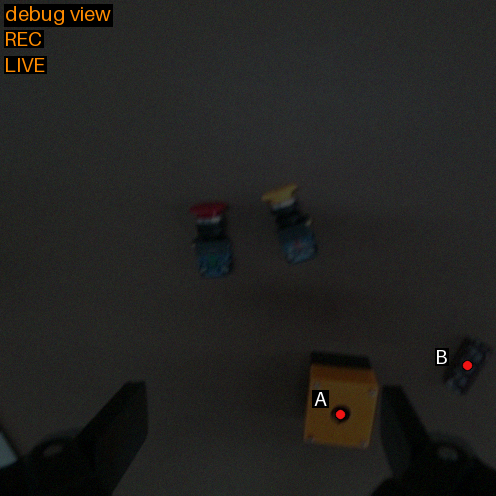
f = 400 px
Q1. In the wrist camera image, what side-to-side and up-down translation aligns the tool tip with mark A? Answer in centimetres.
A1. 6.4 centimetres to the right, 15.2 centimetres down

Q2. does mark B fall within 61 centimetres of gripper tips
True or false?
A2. true

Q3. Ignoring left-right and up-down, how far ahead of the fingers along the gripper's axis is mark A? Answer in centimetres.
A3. 25.6 centimetres

